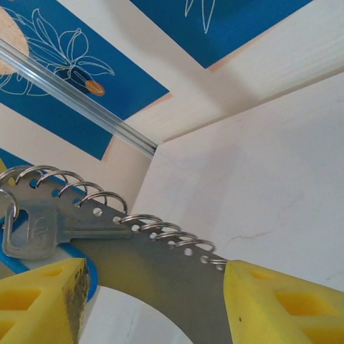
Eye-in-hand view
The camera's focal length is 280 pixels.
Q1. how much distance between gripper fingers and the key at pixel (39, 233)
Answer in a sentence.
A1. The straight-line distance between the gripper tips and the key at pixel (39, 233) is 0.052 meters.

